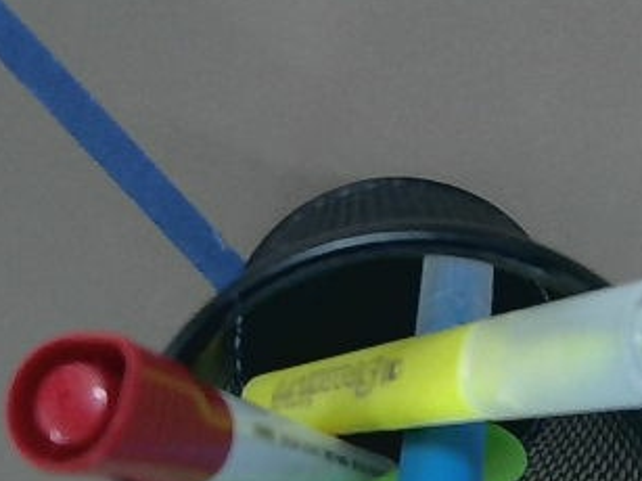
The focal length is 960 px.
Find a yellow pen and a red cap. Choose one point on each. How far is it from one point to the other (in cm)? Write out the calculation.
Yellow pen: at (622, 346), depth: about 11.9 cm
Red cap: at (97, 406), depth: about 10.5 cm
Offset across the image: about 6.2 cm
Depth offset = 11.9 - 10.5 = 1.4 cm
Straight-line distance = sqrt(offset across the image^2 + depth offset^2) = sqrt(6.2^2 + 1.4^2) = 6.4 cm
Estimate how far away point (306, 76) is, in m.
0.224
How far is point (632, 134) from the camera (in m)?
0.223
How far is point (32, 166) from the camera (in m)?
0.231
